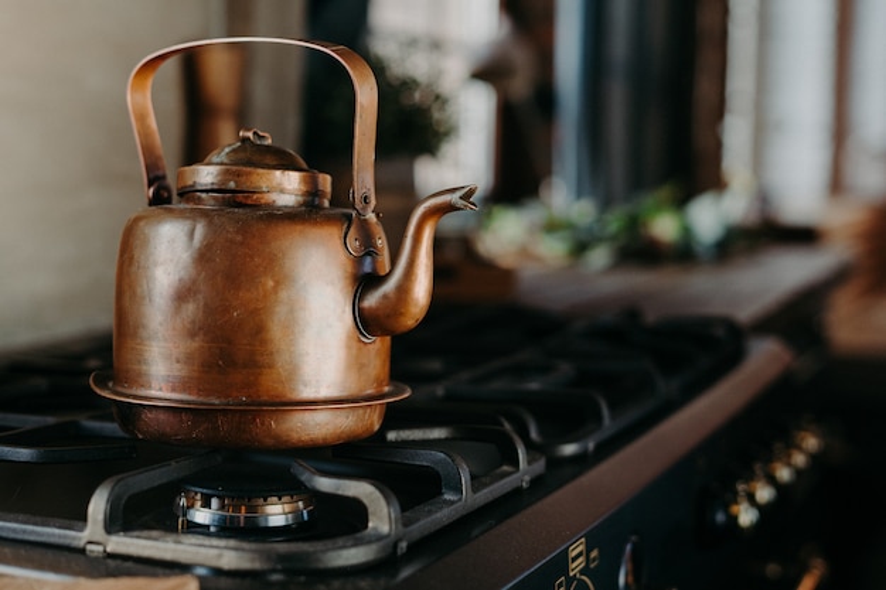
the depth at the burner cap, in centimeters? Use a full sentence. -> The camera is separated from the burner cap by 107.9 cm.
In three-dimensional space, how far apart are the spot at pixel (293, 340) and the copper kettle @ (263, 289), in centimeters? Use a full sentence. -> The direct distance between the spot at pixel (293, 340) and the copper kettle @ (263, 289) works out to 4.0 cm.
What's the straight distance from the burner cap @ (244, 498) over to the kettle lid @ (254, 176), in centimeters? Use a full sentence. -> Measured in 3D, the distance from the burner cap @ (244, 498) to the kettle lid @ (254, 176) is 22.6 cm.
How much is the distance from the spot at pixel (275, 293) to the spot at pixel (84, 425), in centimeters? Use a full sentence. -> The estimated distance from the spot at pixel (84, 425) to the spot at pixel (275, 293) is 26.0 cm.
